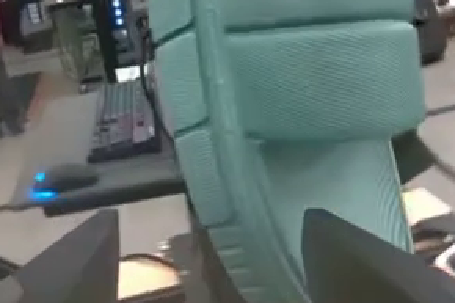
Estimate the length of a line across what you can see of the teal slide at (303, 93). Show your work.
True span ≈ 6.4 cm
Opposite edges: (163, 107), (421, 82)
Span in pixels = sqrt((421 - 163)^2 + (107 - 82)^2) = 259 px
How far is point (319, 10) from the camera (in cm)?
11.2
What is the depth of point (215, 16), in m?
0.124
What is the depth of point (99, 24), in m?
3.998
